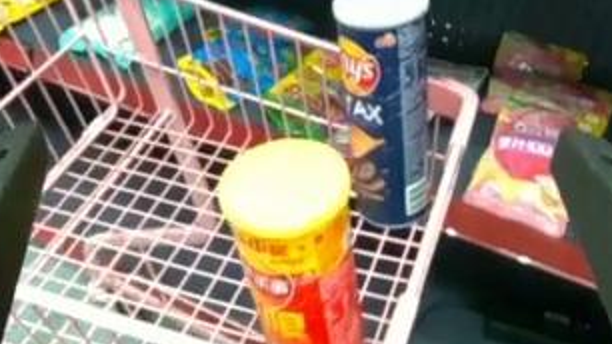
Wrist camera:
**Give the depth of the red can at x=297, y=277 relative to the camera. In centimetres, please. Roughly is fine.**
35

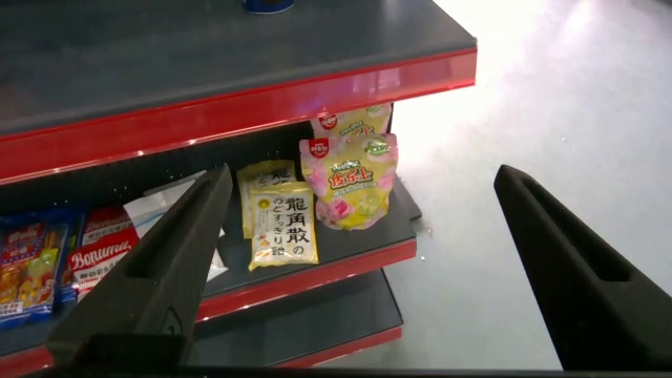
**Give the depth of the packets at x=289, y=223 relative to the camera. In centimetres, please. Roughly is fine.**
71

